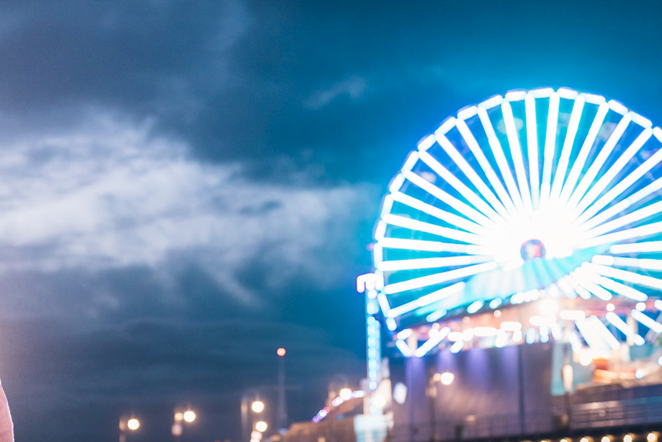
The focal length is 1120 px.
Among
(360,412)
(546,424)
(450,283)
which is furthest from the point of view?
(360,412)

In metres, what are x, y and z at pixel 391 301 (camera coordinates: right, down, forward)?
(2.71, 3.67, 51.18)

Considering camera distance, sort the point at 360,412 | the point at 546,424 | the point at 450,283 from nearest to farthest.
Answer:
the point at 546,424
the point at 450,283
the point at 360,412

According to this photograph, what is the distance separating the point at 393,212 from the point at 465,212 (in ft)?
10.5

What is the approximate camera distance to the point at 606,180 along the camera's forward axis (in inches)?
1844

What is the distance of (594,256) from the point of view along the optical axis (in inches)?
1862

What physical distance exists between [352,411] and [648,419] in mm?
31817

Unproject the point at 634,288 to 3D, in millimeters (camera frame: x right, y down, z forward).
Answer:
(12469, 2774, 47251)

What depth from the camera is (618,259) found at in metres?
47.4

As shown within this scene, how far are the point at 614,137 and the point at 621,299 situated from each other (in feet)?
28.6

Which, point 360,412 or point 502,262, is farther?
point 360,412

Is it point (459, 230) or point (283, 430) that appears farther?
point (283, 430)

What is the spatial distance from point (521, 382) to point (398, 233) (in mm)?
9532

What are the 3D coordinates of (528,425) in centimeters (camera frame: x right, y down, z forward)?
(754, 789, 4385)

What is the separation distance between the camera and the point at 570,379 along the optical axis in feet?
145

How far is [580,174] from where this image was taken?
1857 inches

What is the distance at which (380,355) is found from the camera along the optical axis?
179ft

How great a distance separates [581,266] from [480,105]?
7919mm

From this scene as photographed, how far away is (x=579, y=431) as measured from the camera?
36.5m

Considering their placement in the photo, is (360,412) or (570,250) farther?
(360,412)

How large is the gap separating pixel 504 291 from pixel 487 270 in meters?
1.24

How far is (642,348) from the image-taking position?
48.2m

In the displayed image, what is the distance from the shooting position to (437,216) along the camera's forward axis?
50280mm
